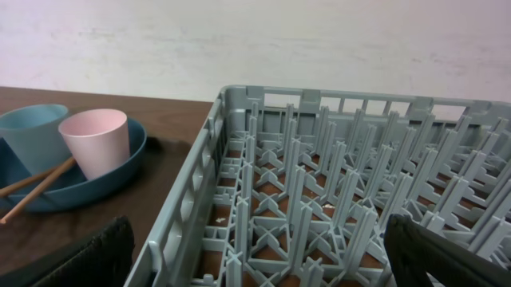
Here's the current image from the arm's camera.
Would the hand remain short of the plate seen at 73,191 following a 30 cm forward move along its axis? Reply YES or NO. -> NO
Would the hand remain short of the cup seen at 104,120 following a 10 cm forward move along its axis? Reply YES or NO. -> YES
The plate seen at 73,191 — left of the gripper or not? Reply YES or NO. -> YES
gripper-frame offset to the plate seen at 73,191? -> left 19.9 cm / down 9.6 cm / forward 16.2 cm
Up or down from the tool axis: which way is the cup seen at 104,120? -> down
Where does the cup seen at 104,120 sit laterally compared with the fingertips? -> left 20.6 cm
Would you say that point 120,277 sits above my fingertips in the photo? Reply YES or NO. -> NO
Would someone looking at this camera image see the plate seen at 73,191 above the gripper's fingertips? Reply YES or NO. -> YES
